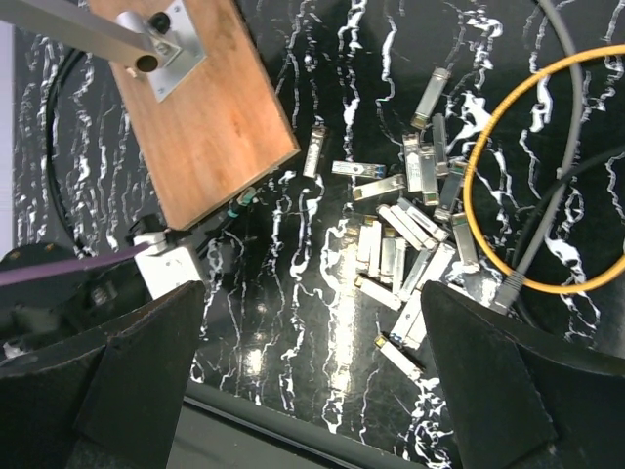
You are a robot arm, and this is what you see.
Prompt: Tell me the distance from the viewpoint to the metal bracket seen at [171, 54]. No need to be exact. Reply in plain English.
Response: I'd estimate 50 cm.

Prompt: What's the depth of the plug seen at [242, 200] in this frame? No need to be exact. Reply in plain English.
Response: The plug seen at [242, 200] sits about 48 cm away.

Prompt: Pixel [30, 310] nearer to the lens than pixel [493, 246]?
Response: yes

